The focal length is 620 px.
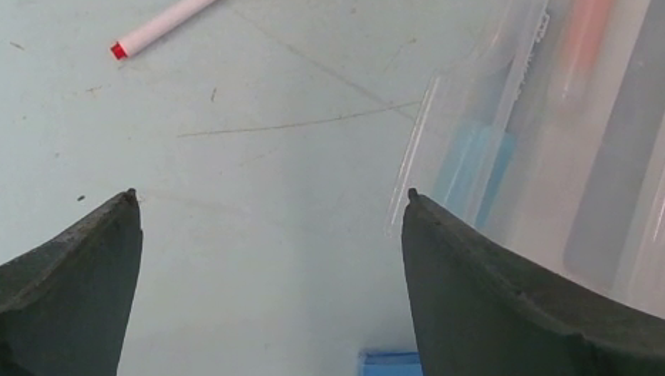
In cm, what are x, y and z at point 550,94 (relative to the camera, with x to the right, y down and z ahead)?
(8.8, -3.9, 25.7)

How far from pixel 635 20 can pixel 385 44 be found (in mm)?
116

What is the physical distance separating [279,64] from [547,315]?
247mm

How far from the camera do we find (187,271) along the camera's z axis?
0.306 m

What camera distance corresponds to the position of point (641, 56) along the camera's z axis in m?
0.283

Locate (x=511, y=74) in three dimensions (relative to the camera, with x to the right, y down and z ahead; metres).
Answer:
(0.071, -0.045, 0.247)

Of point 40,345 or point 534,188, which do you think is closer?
point 40,345

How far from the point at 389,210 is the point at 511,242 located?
7.6cm

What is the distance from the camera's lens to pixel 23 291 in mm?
85

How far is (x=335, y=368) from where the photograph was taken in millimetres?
335

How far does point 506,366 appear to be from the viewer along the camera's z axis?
0.288ft

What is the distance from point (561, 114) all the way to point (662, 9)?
0.234 ft

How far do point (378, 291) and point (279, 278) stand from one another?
5.5 centimetres

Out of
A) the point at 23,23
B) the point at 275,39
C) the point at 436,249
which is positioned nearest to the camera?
the point at 436,249

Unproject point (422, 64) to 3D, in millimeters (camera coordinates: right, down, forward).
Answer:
(48, -67, 333)

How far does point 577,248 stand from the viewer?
0.931 feet

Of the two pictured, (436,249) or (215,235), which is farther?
(215,235)

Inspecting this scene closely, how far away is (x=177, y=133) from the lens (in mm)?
298

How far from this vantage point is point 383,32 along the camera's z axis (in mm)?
324

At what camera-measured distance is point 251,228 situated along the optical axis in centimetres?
31.4

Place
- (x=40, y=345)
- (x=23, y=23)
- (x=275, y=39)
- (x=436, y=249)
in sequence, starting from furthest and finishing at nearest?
1. (x=275, y=39)
2. (x=23, y=23)
3. (x=436, y=249)
4. (x=40, y=345)
